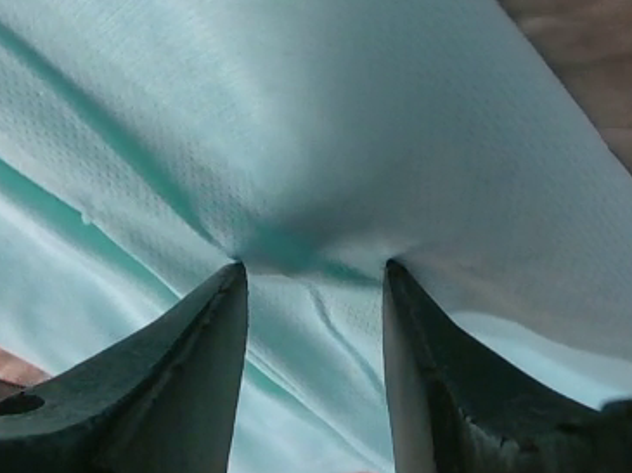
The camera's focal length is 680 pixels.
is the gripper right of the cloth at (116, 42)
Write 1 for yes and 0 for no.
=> 1
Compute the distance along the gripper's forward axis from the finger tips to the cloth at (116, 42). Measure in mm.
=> roughly 12 mm
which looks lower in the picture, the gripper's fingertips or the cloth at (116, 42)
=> the gripper's fingertips
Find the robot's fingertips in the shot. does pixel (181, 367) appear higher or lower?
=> lower
